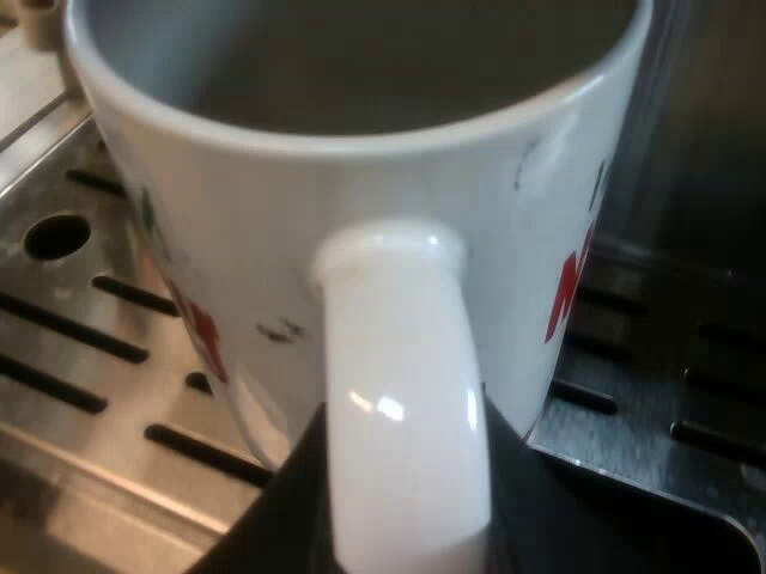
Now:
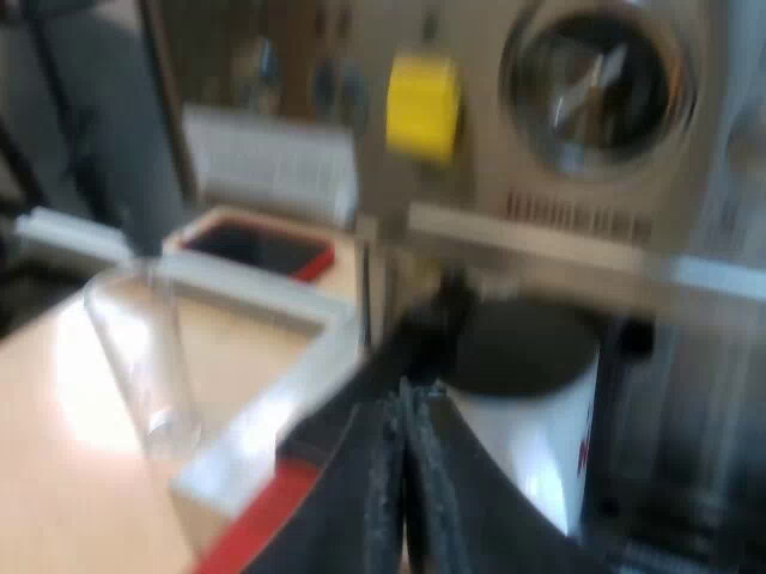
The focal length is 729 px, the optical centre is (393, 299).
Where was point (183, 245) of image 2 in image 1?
out of view
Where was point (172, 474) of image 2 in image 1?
out of view
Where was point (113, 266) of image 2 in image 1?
out of view
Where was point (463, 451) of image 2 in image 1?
on the gripper
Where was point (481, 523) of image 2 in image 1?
on the gripper
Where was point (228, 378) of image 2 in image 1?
out of view
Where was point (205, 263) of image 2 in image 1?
out of view
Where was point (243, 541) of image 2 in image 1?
out of view
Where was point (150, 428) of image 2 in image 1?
out of view
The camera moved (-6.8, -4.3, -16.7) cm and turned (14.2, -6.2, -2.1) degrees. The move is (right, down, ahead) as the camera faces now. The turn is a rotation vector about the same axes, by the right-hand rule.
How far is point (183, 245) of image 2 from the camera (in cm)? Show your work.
In image 1: out of view, so can't triangulate
Depth ≈ 68.7 cm
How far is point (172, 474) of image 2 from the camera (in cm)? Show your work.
In image 1: out of view, so can't triangulate
Depth ≈ 46.8 cm
